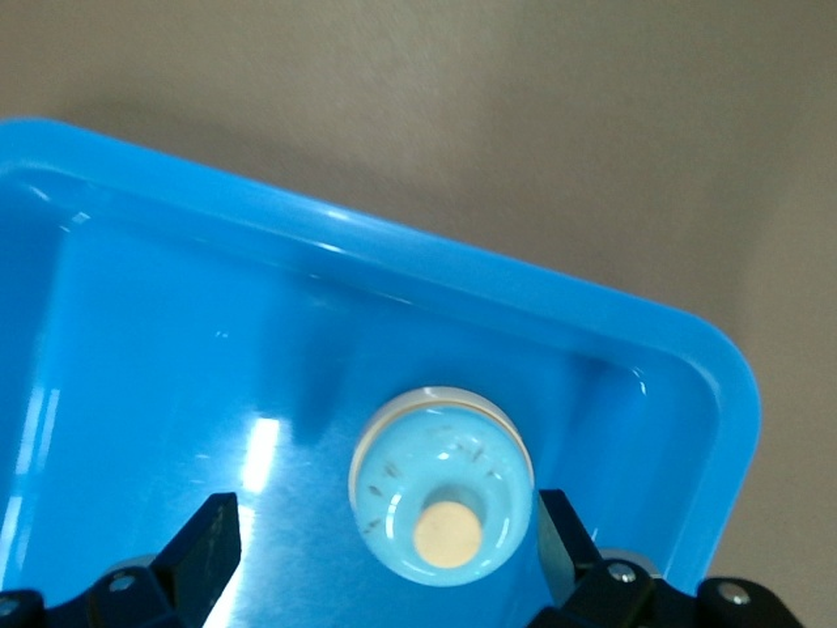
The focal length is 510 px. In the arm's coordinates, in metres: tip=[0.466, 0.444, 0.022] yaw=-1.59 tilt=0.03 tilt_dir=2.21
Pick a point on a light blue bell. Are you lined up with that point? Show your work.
Light blue bell: at (442, 504)
Going straight down, the gripper lands at: (387, 500)
Offset right in the picture ≈ 0.017 m
Offset up in the picture ≈ 0.008 m
Picture right, in the arm's axes = (cos(yaw), sin(yaw)) = (cos(-1.59), sin(-1.59)) = (-0.019, -1.000)
Picture up, in the arm's axes = (-sin(yaw), cos(yaw)) = (1.000, -0.019)
Move = offset right · picture right + offset up · picture up = 0.017 · (-0.019, -1.000) + 0.008 · (1.000, -0.019) = (0.008, -0.017) m
Target = tip + move = (0.466, 0.444) + (0.008, -0.017) = (0.474, 0.427) m
Length of the move = √(0.008² + (-0.017)²) = 0.019 m
Lined up (within 0.02 m)? 0.019 < 0.02, so yes
